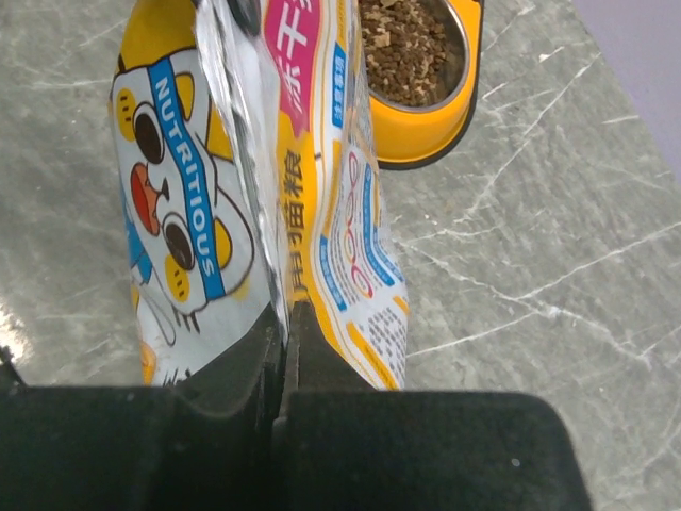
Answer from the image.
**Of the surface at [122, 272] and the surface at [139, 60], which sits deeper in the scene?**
the surface at [122, 272]

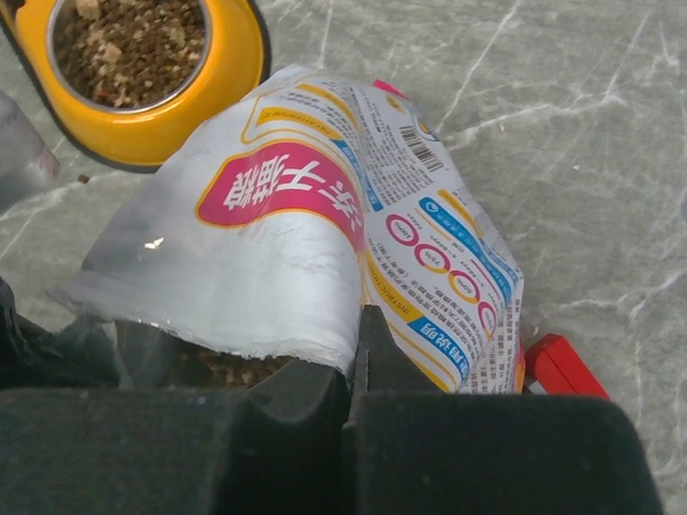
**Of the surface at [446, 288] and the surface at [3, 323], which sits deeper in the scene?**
the surface at [446, 288]

